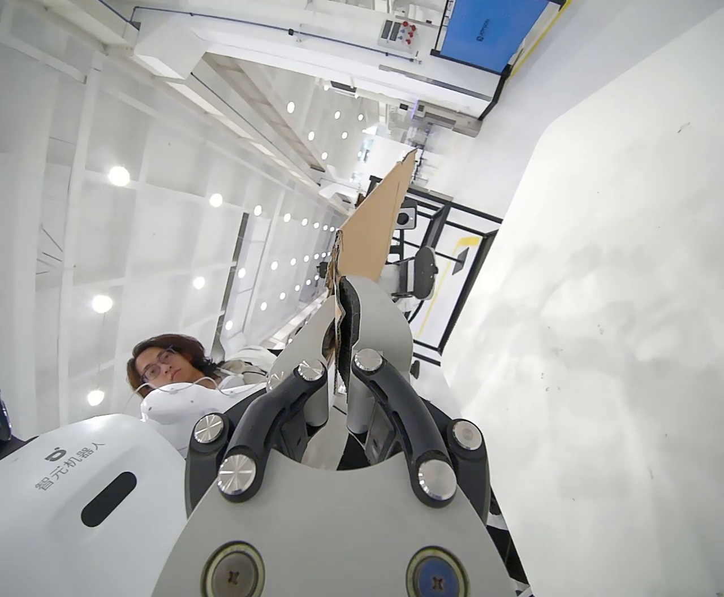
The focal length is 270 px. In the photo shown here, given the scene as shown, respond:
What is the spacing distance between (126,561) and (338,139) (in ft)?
20.632

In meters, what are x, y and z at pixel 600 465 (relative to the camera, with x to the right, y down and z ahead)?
(0.221, 0.144, 0.218)

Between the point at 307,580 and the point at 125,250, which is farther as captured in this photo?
the point at 125,250

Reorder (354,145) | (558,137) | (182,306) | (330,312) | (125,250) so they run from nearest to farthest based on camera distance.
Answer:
(330,312) → (558,137) → (125,250) → (182,306) → (354,145)

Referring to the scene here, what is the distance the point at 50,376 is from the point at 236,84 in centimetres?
408.0

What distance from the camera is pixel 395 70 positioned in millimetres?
3251

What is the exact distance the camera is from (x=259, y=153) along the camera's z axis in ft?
14.338

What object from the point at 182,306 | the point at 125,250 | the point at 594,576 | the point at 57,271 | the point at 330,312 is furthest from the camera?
the point at 182,306

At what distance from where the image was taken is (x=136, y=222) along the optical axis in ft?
9.723

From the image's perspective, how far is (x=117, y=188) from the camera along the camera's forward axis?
2697 millimetres

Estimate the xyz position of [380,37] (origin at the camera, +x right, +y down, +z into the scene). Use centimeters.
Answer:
(40.5, -319.6, 309.0)

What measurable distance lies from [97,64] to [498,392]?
3.871 m

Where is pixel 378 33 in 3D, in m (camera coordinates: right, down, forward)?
(0.381, -3.207, 3.055)

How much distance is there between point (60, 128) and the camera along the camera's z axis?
2150 millimetres

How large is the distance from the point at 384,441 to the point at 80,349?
3.875m

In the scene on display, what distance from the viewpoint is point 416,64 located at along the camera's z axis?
10.624 feet

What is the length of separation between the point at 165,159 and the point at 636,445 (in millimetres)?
4113

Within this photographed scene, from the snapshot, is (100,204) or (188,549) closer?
(188,549)

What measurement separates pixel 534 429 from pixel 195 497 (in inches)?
14.82

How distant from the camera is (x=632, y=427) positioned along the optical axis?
0.202 metres

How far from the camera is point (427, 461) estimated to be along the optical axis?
6.1cm

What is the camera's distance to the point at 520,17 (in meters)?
2.408

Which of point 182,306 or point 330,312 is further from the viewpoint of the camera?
point 182,306
